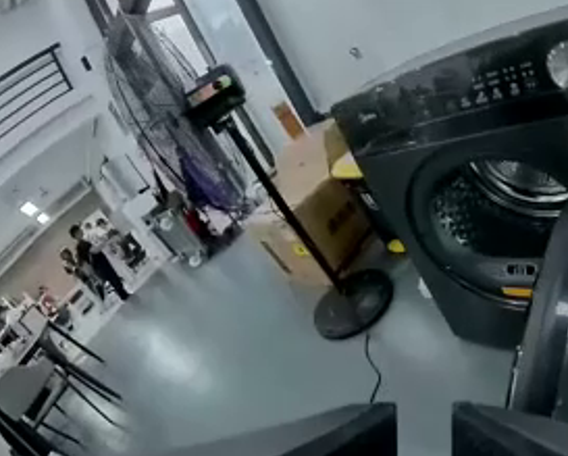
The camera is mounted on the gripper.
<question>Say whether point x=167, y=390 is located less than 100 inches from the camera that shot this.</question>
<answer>Yes.</answer>
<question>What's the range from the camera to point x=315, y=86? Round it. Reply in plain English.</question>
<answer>The z-distance from the camera to point x=315, y=86 is 209 centimeters.</answer>
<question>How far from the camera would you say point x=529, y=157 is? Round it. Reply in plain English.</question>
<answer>Point x=529, y=157 has a depth from the camera of 39 centimeters.</answer>
